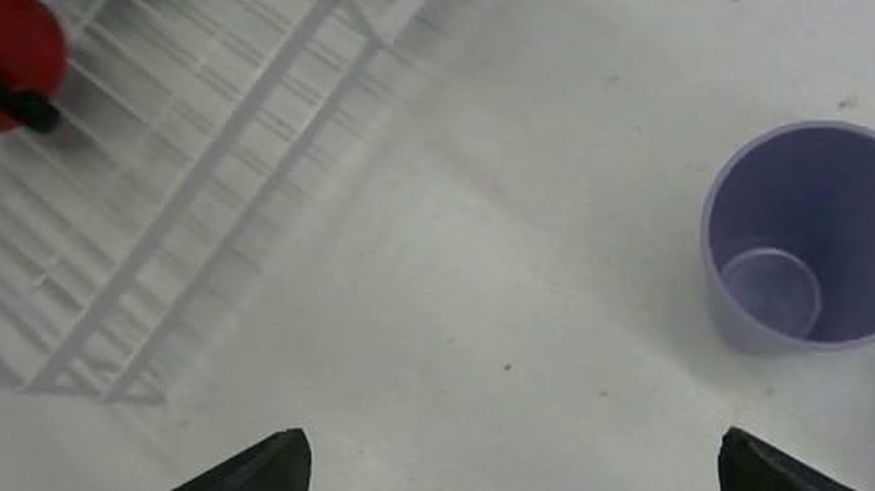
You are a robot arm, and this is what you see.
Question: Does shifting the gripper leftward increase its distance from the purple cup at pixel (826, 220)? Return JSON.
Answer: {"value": true}

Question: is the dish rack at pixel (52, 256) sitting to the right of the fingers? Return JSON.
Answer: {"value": false}

